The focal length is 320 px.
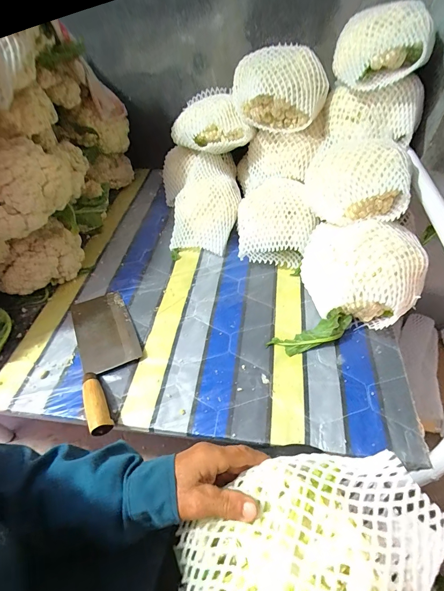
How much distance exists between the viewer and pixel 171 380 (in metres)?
0.52

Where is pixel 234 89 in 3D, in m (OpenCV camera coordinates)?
(0.027, -0.428, 0.677)

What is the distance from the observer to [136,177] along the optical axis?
2.920 feet

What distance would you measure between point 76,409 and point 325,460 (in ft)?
1.20

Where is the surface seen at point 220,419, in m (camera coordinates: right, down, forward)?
(-0.002, 0.185, 0.473)

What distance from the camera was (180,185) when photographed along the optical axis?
822 millimetres

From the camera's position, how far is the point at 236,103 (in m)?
0.66

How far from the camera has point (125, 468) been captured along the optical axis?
32.3cm

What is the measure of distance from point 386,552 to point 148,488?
21.2 cm

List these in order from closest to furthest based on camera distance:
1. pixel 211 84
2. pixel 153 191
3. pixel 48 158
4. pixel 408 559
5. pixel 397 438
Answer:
pixel 408 559
pixel 397 438
pixel 48 158
pixel 211 84
pixel 153 191

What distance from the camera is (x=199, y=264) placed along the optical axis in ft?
2.29

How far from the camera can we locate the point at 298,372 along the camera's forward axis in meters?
0.52

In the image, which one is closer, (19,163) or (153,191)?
(19,163)

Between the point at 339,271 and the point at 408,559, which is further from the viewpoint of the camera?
the point at 339,271

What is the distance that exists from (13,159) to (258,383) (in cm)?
52.0

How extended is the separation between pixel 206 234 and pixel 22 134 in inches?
14.36

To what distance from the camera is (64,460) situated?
0.32 metres

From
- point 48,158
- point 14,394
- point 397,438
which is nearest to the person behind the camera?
point 397,438

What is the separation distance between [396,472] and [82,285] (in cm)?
60.5

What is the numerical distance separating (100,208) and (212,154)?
278 millimetres

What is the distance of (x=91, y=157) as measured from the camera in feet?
2.62

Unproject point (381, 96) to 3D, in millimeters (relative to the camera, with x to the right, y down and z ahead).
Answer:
(303, -376, 611)
